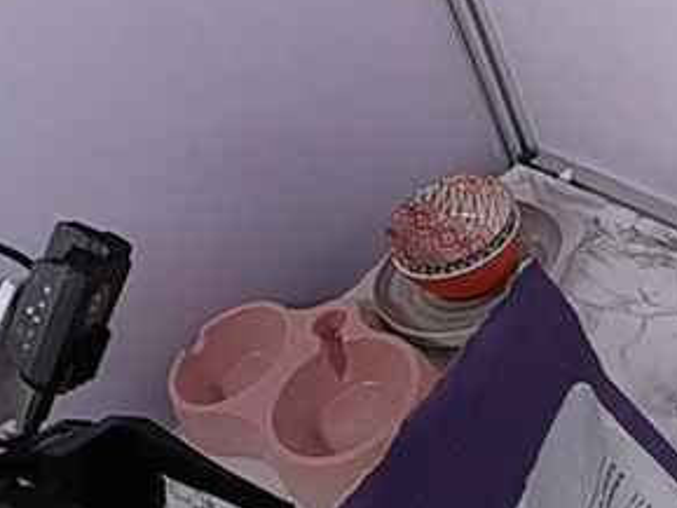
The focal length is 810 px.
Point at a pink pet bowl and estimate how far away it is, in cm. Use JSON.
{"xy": [312, 392], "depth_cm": 68.9}
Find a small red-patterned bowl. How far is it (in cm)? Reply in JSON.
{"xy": [453, 239], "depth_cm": 70.2}
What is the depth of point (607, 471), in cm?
27.6
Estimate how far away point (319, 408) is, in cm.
69.1
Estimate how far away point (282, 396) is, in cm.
67.1
